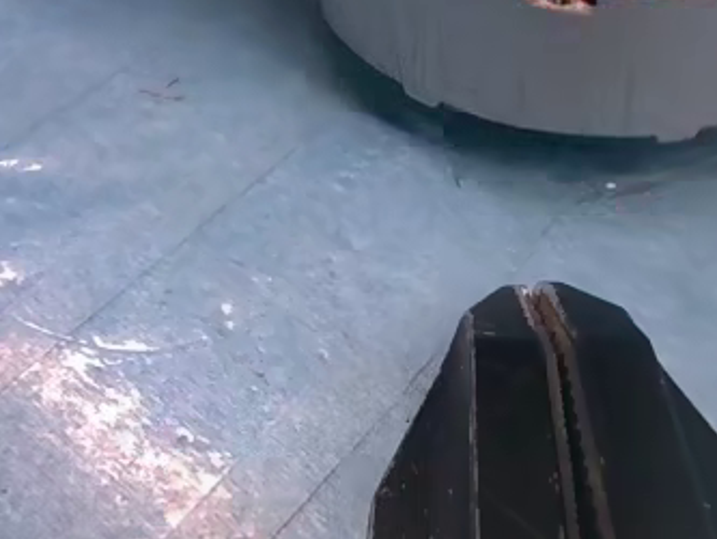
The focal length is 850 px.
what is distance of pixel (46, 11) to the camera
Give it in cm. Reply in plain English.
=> Around 14.8 centimetres.
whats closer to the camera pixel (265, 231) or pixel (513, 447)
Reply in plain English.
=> The nearer one is pixel (513, 447).
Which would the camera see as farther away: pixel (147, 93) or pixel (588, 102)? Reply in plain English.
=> Pixel (147, 93), by depth.
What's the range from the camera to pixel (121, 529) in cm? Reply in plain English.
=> It's roughly 9.8 centimetres from the lens.
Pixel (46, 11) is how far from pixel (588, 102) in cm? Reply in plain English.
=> 9.5 centimetres or so.
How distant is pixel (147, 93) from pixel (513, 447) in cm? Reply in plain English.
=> Around 9.2 centimetres.
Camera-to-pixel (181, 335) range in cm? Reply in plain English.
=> Depth: 11.2 centimetres.
